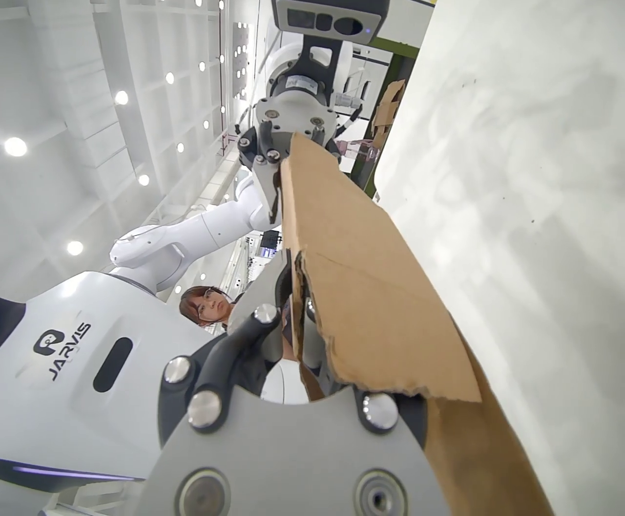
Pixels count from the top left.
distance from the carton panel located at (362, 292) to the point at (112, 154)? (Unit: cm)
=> About 551.5 cm, straight-line.
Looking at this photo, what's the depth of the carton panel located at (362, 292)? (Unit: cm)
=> It's about 7.5 cm away.
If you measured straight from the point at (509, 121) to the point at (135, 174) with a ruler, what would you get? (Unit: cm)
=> roughly 582.4 cm
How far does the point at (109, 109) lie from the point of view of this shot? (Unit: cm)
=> 386.6 cm or so.
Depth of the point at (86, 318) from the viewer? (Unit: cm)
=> About 29.7 cm from the camera.
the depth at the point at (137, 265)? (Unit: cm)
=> The camera is 46.0 cm from the point at (137, 265).
